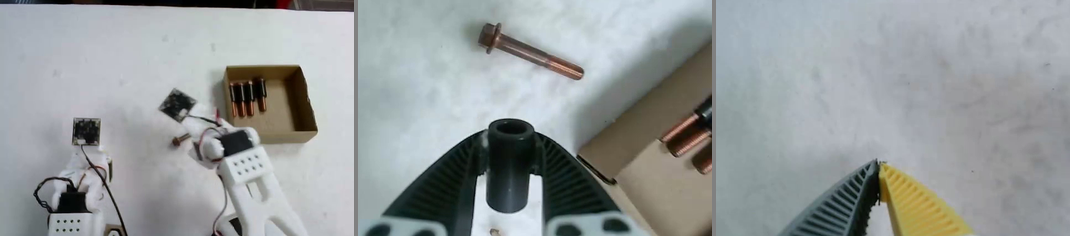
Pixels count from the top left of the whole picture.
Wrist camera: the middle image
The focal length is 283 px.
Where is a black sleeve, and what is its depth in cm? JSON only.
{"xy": [511, 168], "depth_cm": 12.3}
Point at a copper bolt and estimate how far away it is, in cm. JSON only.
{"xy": [530, 56], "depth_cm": 18.2}
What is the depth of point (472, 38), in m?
0.18
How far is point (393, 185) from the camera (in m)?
0.19
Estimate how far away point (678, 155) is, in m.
0.21
